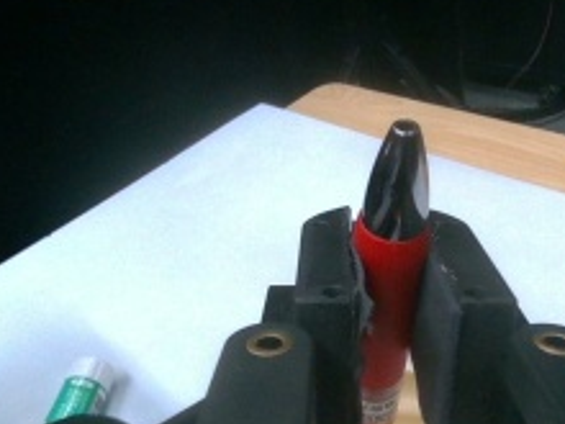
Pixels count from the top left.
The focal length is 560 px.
Tell me the distance from the viewpoint to the green-and-white tube at <80, 389>. In centimeters, please.

31.3

Which is the more faraway one, the point at <145, 286> or the point at <386, 1>?

point at <386, 1>

In this image, which is closer: the point at <291, 37> or the point at <175, 289>?

point at <175, 289>

